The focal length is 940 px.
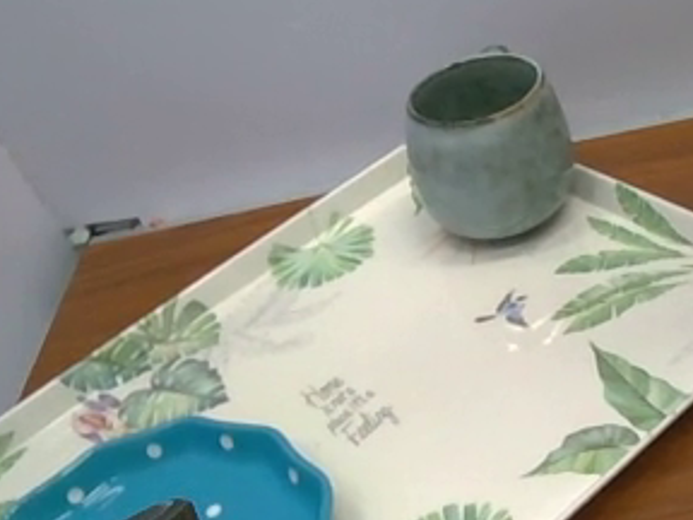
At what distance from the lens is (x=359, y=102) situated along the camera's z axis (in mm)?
673

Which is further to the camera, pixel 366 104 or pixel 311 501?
pixel 366 104

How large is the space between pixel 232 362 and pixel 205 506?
0.376 ft

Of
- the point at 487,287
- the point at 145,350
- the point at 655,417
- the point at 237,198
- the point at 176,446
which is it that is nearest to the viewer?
the point at 655,417

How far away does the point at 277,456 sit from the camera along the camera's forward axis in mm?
453

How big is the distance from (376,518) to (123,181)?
39.0 centimetres

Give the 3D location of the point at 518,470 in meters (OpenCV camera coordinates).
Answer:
(0.080, 0.098, 0.427)

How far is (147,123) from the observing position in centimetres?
70.4

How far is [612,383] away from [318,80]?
0.319m

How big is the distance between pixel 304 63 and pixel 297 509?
33.4 centimetres

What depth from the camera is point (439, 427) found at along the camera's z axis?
46.4cm

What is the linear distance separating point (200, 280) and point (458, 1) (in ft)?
0.793

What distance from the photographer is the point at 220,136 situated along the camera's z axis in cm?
70.3

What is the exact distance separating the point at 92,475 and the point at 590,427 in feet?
0.831

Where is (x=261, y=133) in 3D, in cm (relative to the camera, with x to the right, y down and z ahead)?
(-5.7, -8.7, 69.7)

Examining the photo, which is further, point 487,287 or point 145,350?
point 145,350

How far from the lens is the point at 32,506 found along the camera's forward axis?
0.488m

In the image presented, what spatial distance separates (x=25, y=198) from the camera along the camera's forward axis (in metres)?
0.740

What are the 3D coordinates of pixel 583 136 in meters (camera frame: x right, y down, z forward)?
(0.168, -0.088, 0.661)

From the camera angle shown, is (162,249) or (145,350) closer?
(145,350)

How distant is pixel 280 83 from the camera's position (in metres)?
0.673

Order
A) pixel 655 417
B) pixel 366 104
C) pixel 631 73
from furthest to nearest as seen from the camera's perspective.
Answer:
pixel 366 104, pixel 631 73, pixel 655 417

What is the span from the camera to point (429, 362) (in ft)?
1.651
